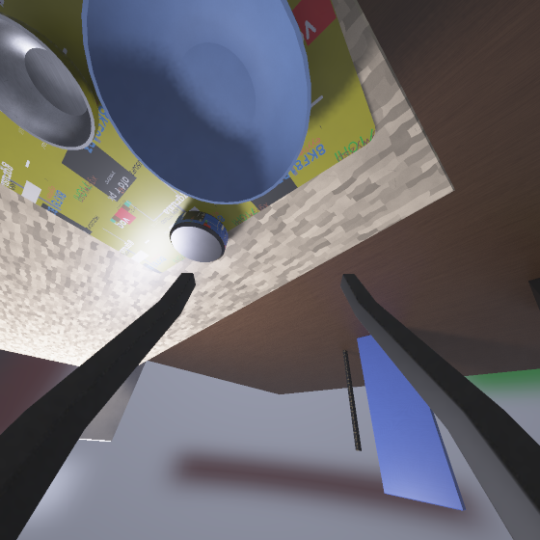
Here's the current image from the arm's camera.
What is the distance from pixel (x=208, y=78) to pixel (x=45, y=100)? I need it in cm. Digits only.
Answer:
17.8
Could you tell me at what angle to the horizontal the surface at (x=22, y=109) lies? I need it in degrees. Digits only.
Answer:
64
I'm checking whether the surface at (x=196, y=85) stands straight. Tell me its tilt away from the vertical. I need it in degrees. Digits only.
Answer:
90
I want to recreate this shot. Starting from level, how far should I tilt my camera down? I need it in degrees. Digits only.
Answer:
39
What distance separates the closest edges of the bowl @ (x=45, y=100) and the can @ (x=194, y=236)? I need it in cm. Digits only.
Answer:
11.8
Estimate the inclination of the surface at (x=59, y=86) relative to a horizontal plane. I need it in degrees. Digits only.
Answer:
0
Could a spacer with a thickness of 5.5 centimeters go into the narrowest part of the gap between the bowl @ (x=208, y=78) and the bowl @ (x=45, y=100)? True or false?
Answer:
False
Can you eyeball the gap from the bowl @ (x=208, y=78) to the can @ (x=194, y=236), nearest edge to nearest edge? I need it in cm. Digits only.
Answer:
5.6
